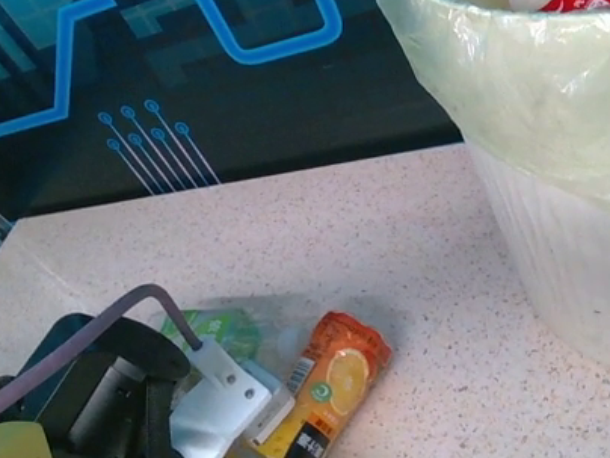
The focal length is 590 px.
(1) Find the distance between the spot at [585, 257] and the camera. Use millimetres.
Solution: 318
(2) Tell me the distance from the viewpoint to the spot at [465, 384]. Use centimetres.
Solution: 45
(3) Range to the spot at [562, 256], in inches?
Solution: 13
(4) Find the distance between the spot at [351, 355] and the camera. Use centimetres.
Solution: 44
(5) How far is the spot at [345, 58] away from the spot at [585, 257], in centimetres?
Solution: 36
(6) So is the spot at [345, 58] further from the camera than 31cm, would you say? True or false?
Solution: True.
